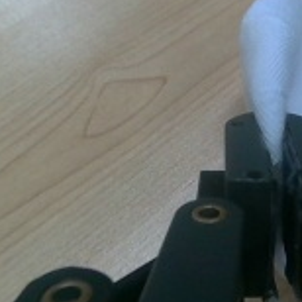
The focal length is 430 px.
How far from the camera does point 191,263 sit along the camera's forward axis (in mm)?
63

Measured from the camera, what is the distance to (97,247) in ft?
0.390

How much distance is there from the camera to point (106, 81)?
0.468ft

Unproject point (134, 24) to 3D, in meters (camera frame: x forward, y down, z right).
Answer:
(0.151, -0.043, -0.005)

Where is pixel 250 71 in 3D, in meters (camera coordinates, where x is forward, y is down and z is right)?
(0.114, -0.022, 0.027)

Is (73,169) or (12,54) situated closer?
(73,169)

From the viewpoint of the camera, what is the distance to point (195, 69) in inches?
5.50

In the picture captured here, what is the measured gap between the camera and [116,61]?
0.145 meters

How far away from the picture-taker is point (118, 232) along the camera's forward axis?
0.120 m

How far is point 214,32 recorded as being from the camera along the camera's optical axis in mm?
145

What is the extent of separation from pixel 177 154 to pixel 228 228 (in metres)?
0.058

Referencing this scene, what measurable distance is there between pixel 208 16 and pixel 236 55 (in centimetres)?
1.9

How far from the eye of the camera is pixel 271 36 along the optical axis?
4.50 inches

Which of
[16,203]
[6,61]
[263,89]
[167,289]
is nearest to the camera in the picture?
[167,289]

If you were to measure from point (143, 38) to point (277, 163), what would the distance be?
7.2cm

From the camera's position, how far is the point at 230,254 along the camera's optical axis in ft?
0.210

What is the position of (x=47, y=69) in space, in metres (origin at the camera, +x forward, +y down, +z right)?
(0.148, -0.026, -0.032)

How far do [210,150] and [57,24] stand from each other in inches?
2.81

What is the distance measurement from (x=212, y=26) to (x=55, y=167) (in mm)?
69

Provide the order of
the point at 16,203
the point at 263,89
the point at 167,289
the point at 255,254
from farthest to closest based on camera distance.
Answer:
the point at 16,203, the point at 263,89, the point at 255,254, the point at 167,289

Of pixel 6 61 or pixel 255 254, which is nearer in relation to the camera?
pixel 255 254

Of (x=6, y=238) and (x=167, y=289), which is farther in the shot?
(x=6, y=238)

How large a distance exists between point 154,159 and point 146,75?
30 mm
